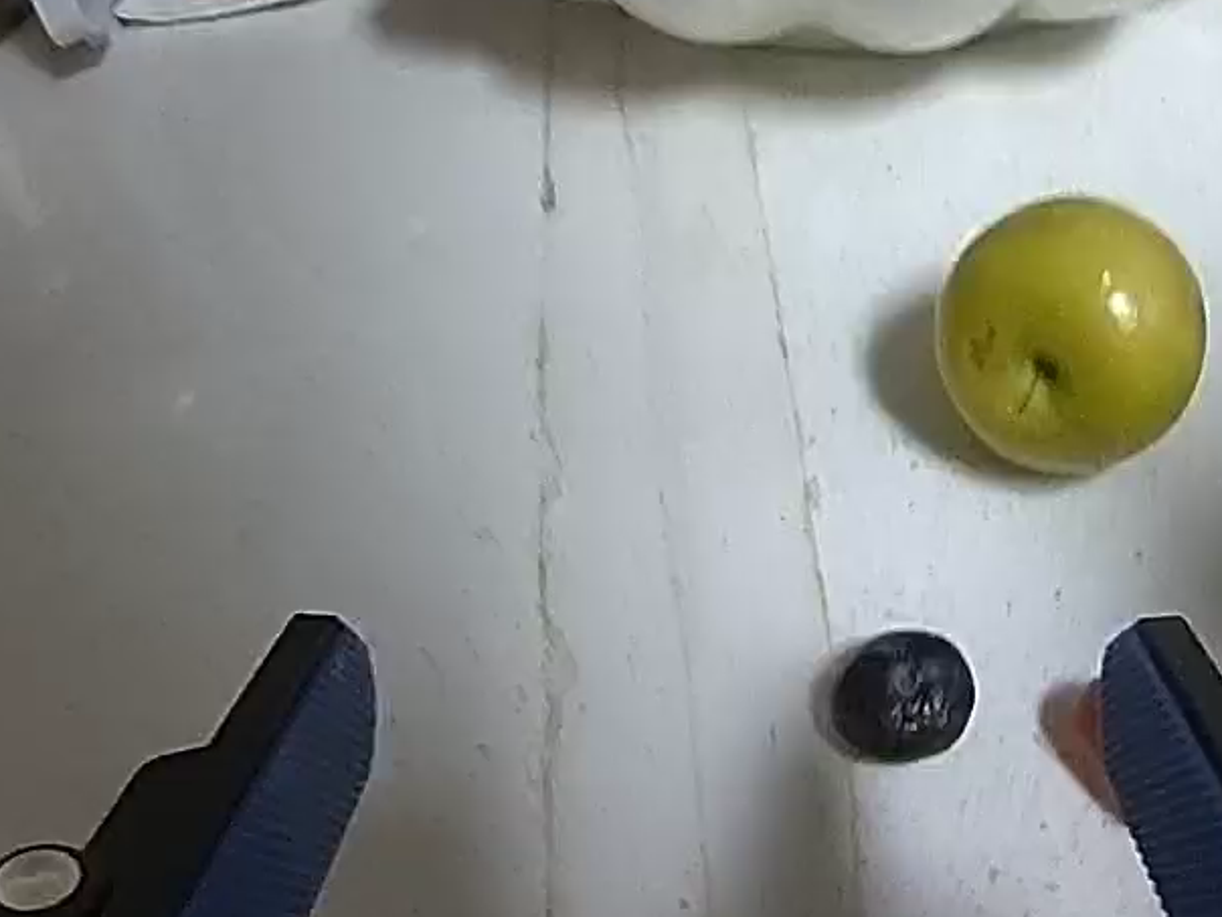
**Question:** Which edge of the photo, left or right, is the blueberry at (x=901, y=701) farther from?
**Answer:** left

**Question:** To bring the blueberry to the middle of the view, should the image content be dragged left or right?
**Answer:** left

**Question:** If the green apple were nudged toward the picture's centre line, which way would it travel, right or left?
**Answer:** left

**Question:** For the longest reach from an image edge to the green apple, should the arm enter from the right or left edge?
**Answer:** left

